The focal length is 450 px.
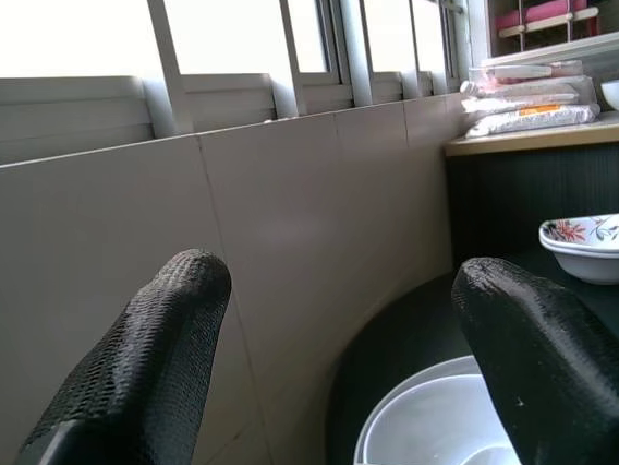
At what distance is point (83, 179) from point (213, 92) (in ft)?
0.757

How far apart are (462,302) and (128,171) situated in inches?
9.61

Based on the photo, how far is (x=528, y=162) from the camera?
743 millimetres

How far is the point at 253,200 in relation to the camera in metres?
0.381

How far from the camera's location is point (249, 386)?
378 millimetres

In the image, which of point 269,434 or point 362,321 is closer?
point 269,434

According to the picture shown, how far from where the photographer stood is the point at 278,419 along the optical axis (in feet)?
1.342

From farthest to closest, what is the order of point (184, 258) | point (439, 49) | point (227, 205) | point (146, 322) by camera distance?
point (439, 49) → point (227, 205) → point (184, 258) → point (146, 322)

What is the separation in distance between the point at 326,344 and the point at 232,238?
7.10 inches

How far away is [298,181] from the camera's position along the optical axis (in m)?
0.434

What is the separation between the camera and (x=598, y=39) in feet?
2.800

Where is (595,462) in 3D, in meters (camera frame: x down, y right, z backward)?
(0.030, 0.037, -0.058)

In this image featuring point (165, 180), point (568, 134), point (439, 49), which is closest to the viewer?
point (165, 180)

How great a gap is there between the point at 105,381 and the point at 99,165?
9.28 inches

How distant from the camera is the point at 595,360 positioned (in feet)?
0.198

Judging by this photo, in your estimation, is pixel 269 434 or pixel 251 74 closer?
pixel 269 434

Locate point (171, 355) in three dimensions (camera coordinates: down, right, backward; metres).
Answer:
(0.018, -0.021, -0.067)

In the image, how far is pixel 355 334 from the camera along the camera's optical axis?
529 millimetres

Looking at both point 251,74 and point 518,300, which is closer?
point 518,300

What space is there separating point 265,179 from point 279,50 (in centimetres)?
20.4

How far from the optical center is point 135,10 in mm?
363

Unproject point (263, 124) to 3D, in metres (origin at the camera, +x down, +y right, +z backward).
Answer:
(-0.094, -0.041, -0.390)

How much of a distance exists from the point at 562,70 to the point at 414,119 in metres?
0.309
